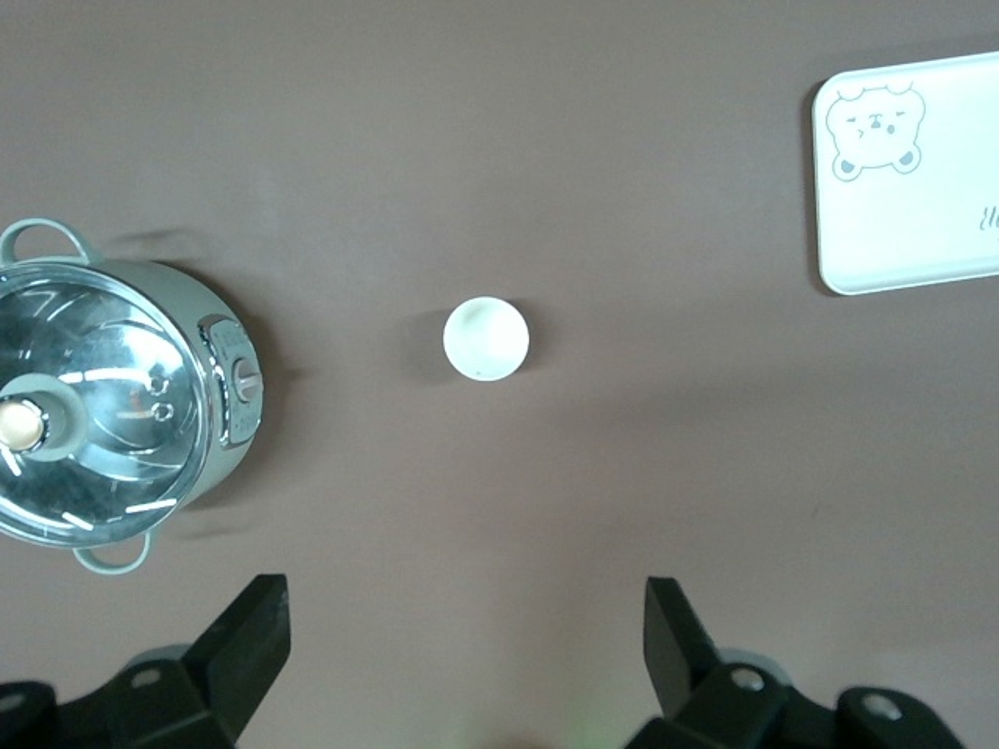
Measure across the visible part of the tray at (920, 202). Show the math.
Real span ≈ 22.3 cm
Edge pixels: (903, 64), (914, 285)
Span in the image = √((914 − 903)² + (285 − 64)²) = 221 px
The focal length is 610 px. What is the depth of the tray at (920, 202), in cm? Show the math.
Distance from the camera = focal length × real span / span in the image = 610 × 22.3 / 221 = 61.6 cm
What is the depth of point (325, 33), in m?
0.58
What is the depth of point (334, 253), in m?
0.62
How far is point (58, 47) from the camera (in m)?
0.57
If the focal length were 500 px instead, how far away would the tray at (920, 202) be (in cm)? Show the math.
Distance from the camera = focal length × real span / span in the image = 500 × 22.3 / 221 = 50.5 cm
